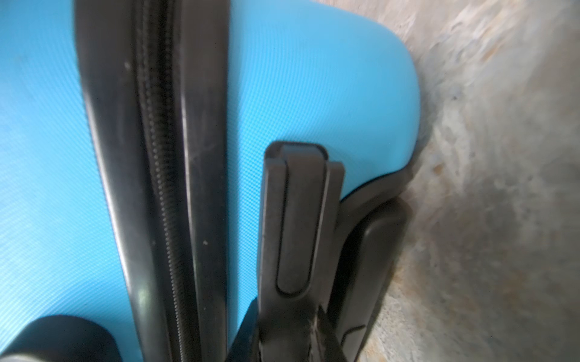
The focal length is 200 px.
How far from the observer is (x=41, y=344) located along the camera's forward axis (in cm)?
6.8

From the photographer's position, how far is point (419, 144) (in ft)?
0.321

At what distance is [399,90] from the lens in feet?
0.256

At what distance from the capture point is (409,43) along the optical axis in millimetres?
105

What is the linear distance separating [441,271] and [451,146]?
0.049 meters

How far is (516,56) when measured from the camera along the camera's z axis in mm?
63

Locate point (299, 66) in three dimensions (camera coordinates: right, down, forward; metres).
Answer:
(0.006, -0.039, 0.067)

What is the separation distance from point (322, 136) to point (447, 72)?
63 mm

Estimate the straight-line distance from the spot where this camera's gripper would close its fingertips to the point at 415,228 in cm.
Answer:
7.6

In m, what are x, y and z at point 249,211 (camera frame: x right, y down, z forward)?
(-0.011, 0.006, 0.073)

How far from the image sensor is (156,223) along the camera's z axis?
0.068 m

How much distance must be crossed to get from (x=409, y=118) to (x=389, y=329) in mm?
107

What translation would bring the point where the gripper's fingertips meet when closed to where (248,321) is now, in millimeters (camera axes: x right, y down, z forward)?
(-11, -5, -16)

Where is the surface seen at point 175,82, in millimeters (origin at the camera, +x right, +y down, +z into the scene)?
(-29, -29, 58)

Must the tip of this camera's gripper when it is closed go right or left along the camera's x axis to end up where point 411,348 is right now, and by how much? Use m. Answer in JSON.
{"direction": "right", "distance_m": 0.066}

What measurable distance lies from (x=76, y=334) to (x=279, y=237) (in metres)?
0.081

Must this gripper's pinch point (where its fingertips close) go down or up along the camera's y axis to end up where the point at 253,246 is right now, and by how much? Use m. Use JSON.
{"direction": "up", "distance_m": 0.032}

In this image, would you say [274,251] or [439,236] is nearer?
[274,251]

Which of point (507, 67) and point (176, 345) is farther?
point (176, 345)

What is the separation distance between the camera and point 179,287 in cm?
8.0

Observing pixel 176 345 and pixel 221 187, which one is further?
pixel 176 345

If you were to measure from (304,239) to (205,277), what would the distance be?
4.0cm

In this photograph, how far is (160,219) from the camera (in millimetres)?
68

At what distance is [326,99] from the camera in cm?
7.0
